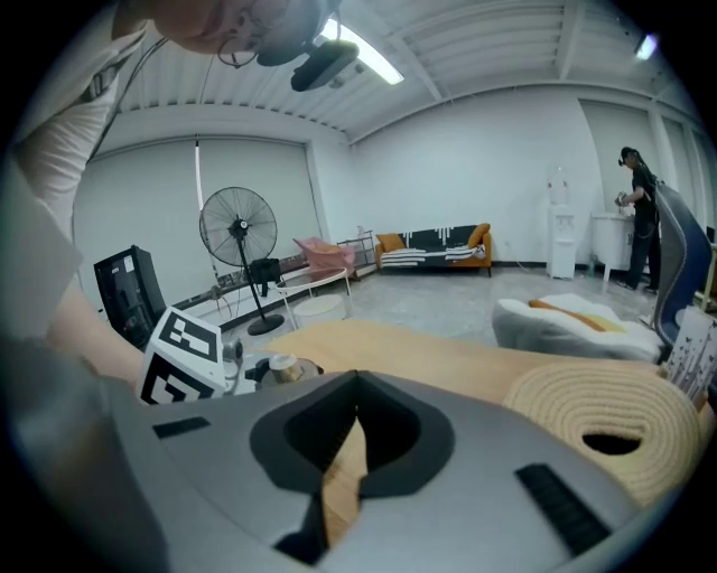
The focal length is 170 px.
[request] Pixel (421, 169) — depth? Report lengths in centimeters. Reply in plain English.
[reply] Looking through the camera, pixel (421, 169) is about 248.1 centimeters away.
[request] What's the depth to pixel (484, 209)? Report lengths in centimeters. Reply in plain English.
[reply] In camera coordinates, pixel (484, 209) has a depth of 212.1 centimeters.
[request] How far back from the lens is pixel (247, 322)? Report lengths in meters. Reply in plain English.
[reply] Along the camera's viewing axis, pixel (247, 322) is 1.873 meters out.
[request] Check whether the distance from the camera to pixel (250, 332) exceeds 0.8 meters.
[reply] Yes
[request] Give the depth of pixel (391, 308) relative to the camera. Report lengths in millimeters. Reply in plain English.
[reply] Looking through the camera, pixel (391, 308) is about 1658 millimeters away.
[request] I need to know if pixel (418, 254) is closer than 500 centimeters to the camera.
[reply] Yes
